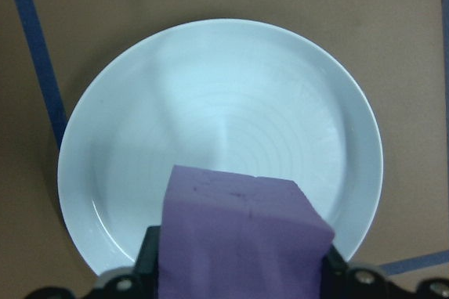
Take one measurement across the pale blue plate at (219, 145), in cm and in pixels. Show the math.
Real span ~ 19.3 cm
Opposite edges: (59, 153), (379, 134)
Span in the image = sqrt((379 - 59)**2 + (153 - 134)**2) = 321 px
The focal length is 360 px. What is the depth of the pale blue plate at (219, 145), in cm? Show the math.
Distance from the camera = focal length * real span / span in the image = 360 * 19.3 / 321 = 21.6 cm
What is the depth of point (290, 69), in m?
0.217
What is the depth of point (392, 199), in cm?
25.2
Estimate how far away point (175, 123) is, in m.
0.219
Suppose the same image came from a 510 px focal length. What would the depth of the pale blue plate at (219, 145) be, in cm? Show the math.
Distance from the camera = focal length * real span / span in the image = 510 * 19.3 / 321 = 30.7 cm
